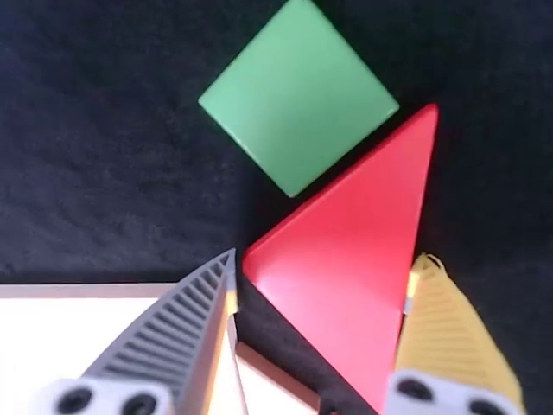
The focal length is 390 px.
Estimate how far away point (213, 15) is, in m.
0.100
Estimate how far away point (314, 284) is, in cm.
11.4
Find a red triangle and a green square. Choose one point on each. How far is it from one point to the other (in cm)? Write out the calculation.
Red triangle: at (346, 277), depth ≈ 11.2 cm
Green square: at (298, 104), depth ≈ 9.6 cm
Difference in the image plane ≈ 4.8 cm
Depth difference = 11.2 − 9.6 = 1.6 cm
Total distance = √(difference in the image plane² + depth difference²) = √(4.8² + 1.6²) = 5.1 cm
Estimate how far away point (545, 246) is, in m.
0.108
